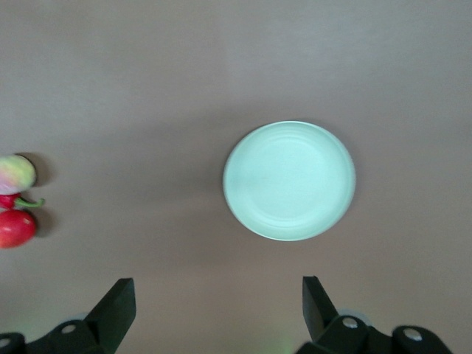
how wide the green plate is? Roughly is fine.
23 cm.
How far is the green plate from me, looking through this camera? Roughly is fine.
51 cm.
